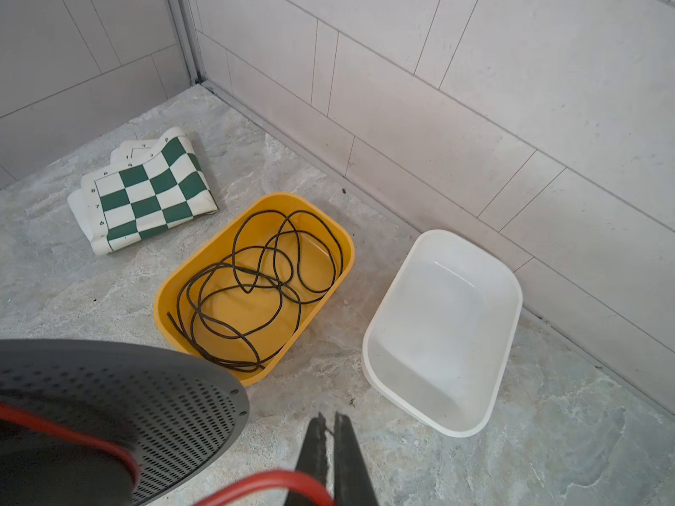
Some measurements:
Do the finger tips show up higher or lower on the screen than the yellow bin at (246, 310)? Lower
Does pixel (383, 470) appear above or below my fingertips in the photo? Below
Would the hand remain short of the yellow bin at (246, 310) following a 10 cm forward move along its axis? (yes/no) Yes
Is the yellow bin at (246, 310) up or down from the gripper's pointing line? Down
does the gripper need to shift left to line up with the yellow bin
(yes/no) Yes
